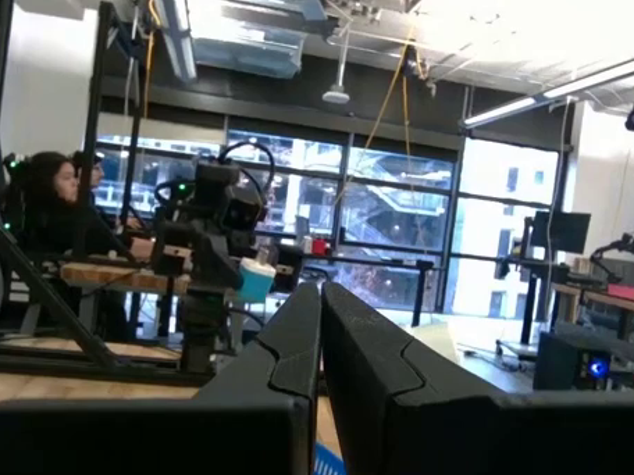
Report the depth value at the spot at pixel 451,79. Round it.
457 centimetres.
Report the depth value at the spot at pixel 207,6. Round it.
350 centimetres.
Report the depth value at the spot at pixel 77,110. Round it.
324 centimetres.
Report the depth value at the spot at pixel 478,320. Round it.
466 centimetres.
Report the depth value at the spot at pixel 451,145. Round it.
460 centimetres.
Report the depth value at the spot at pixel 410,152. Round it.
456 centimetres.
